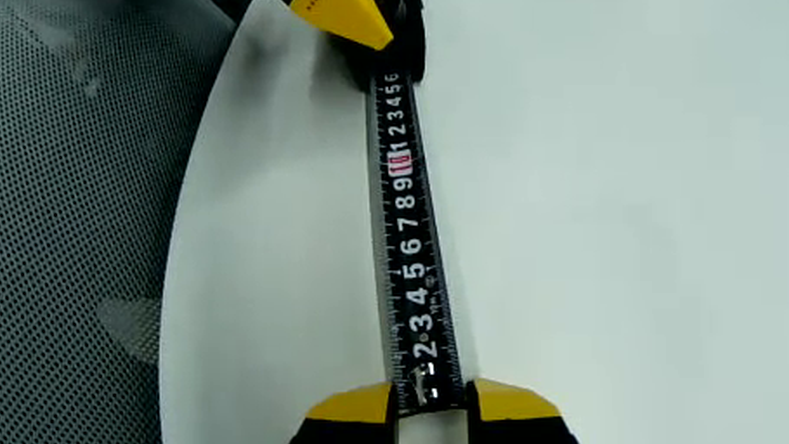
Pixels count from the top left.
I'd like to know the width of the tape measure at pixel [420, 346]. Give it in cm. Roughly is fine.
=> 2
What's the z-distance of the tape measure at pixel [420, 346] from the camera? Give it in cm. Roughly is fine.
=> 12
